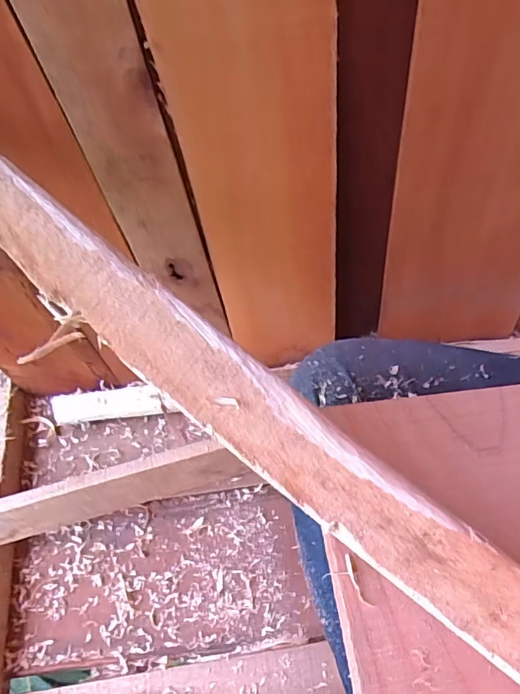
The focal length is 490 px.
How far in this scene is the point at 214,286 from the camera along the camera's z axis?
1.726ft

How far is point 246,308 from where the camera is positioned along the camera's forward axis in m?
0.550

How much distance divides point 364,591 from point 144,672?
0.316 meters

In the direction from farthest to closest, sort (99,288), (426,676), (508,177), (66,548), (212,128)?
1. (66,548)
2. (508,177)
3. (212,128)
4. (99,288)
5. (426,676)

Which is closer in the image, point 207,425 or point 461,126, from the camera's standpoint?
point 207,425

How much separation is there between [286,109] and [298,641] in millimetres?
459

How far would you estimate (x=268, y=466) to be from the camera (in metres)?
0.255

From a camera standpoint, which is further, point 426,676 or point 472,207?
point 472,207

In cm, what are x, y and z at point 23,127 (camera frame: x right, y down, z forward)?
(-14.7, -13.0, 40.0)

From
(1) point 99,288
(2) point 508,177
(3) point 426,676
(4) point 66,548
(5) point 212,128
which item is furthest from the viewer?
(4) point 66,548

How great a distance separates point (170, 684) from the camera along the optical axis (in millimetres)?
434

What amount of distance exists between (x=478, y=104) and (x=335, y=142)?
0.369 ft

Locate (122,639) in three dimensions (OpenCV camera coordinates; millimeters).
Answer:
(-142, 303, 471)

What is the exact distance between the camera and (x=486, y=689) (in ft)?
0.723

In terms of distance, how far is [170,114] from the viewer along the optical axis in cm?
40.0

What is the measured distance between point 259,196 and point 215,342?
8.14 inches

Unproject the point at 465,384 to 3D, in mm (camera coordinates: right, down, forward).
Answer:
(169, 32, 383)

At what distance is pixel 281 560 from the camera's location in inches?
19.52

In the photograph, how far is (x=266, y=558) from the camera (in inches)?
19.63

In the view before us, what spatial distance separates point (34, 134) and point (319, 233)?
22.1cm

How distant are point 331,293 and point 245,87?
0.212 metres

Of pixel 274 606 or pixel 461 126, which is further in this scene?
pixel 274 606

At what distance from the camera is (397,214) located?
47.3 cm
